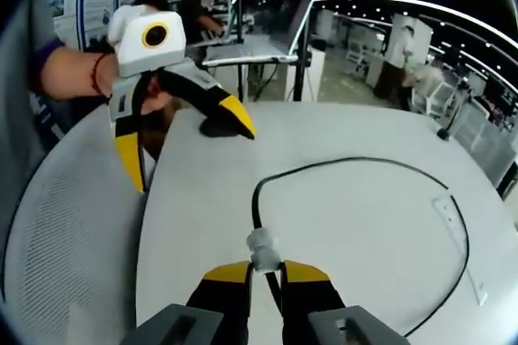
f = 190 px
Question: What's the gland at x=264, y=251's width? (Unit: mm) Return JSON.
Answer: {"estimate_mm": 16}

